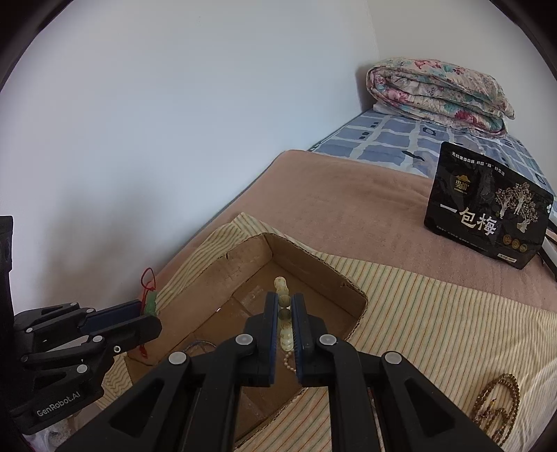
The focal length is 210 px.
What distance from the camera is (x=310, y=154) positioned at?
528mm

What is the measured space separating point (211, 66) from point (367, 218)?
42.1 cm

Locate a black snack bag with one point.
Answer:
[487,216]

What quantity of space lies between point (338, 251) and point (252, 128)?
347 mm

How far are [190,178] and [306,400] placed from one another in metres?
0.411

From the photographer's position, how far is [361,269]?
282 mm

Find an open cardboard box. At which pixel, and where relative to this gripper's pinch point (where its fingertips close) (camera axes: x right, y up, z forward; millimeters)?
(313, 257), offset (36, 19, 105)

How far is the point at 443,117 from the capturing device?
0.631 m

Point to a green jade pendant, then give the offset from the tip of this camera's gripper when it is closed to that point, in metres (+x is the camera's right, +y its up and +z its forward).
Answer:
(151,303), offset (-0.094, -0.008, 0.002)

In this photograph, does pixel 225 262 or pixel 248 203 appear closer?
pixel 225 262

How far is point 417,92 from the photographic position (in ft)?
2.059

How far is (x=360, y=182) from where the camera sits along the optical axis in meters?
0.423

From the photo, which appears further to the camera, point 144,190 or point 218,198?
point 218,198

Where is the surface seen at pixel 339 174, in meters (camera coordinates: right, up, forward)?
(0.134, 0.152, 0.455)

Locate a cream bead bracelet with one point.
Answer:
(280, 283)

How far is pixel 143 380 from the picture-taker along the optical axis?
0.164ft

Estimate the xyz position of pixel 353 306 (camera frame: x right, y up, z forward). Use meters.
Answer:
(0.080, -0.072, 0.219)

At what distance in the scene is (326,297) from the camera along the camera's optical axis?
0.259 metres

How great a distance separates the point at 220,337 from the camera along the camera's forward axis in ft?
0.827

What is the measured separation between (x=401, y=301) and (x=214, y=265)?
245mm

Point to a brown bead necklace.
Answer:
(498, 407)

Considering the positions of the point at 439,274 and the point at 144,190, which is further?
the point at 144,190
